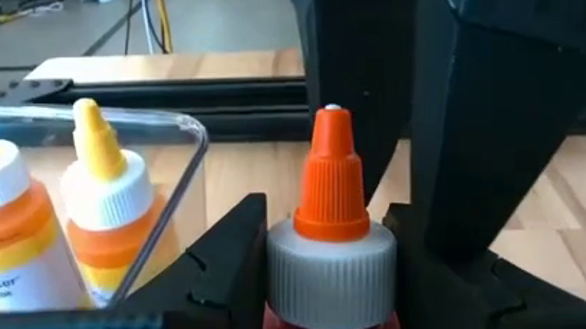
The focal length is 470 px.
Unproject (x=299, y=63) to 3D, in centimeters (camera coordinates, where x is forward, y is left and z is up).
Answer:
(46.3, -0.6, 10.1)

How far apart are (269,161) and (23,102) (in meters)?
0.219

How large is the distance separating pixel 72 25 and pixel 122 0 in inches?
24.55

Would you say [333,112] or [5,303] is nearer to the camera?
[333,112]

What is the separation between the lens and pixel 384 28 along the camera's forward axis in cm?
11.6

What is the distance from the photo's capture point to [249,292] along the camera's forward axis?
76mm

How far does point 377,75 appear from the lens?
0.376 ft

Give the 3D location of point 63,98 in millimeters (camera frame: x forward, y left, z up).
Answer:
(401, 201, 58)

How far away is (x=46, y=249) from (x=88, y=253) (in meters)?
0.040

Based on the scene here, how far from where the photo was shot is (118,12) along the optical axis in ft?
11.259

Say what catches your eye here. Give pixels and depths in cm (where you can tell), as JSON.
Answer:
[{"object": "food coloring bottle", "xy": [328, 262], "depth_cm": 8.0}, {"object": "clear plastic box", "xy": [191, 147]}]

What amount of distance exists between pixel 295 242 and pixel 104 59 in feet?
1.571

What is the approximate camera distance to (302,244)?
0.083 m

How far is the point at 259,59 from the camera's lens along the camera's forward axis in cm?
48.0

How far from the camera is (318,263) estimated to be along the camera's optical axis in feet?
0.262

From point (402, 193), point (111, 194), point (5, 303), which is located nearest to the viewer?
point (111, 194)

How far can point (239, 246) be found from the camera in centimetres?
7.8

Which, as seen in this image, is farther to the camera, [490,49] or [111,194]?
[111,194]
